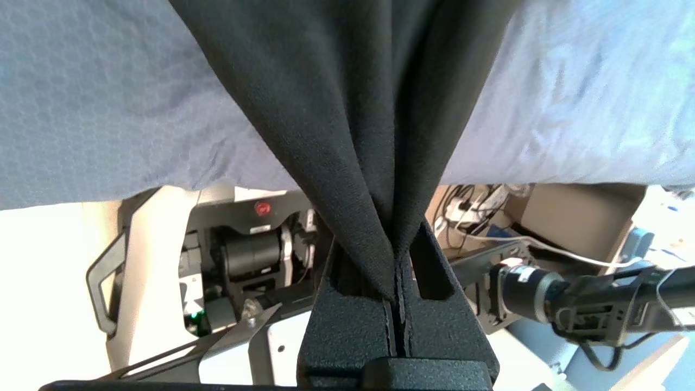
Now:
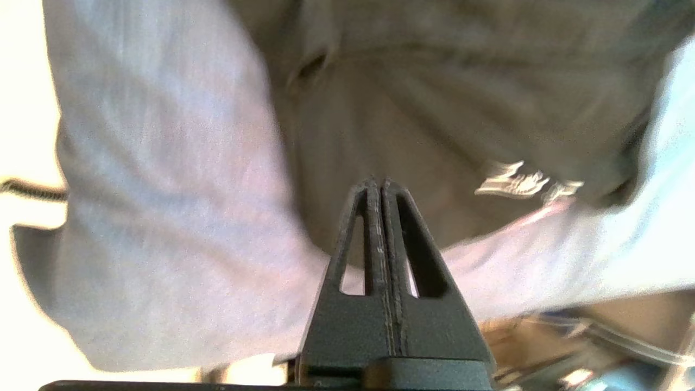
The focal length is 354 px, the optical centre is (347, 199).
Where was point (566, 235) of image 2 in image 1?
[499, 67]
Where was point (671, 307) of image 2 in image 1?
[605, 215]
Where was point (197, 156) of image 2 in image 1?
out of view
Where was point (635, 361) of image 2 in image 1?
[569, 272]
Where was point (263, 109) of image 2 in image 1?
out of view
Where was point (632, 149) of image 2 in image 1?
out of view
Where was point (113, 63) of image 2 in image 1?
out of view
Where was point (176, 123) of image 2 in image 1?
out of view
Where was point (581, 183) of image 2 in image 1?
out of view
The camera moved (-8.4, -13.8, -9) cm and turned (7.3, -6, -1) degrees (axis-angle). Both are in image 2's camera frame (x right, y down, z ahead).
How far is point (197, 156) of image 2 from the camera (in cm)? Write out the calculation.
Match in image 1: out of view, so can't triangulate
Estimated depth ≈ 23.6 cm
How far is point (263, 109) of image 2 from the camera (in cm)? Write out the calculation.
Match in image 1: out of view, so can't triangulate
Estimated depth ≈ 23.9 cm
